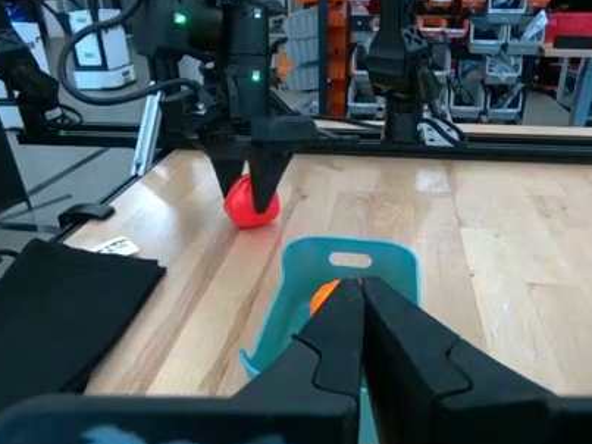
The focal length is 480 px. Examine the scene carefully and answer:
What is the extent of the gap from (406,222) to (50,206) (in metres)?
2.408

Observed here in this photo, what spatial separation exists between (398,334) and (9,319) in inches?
16.05

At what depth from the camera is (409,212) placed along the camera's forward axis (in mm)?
575

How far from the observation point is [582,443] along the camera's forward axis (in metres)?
0.034

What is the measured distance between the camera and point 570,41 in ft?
6.786

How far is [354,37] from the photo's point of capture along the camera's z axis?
248.1cm

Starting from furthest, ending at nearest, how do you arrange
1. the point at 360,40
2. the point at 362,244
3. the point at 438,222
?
the point at 360,40 > the point at 438,222 > the point at 362,244

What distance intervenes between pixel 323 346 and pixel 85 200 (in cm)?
275.2

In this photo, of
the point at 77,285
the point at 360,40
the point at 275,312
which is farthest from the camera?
the point at 360,40

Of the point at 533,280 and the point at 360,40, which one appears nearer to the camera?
the point at 533,280

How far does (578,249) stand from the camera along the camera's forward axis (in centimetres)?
48.6

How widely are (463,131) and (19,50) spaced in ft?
2.310

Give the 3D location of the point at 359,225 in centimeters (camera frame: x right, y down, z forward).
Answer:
(7.3, 0.4, 54.7)

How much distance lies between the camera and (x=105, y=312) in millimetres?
400

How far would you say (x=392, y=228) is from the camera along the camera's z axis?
0.538 m

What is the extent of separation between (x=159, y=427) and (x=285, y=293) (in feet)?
1.140

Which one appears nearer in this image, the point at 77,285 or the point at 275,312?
the point at 275,312

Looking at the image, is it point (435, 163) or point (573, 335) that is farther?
point (435, 163)

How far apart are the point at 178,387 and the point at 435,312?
8.53 inches

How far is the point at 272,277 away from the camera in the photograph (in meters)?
0.461

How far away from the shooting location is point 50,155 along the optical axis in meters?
3.156

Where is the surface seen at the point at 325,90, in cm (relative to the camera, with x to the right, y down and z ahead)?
(16.3, -71.9, 258.5)

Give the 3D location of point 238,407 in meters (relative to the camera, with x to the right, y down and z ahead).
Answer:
(-0.004, 0.013, 0.034)
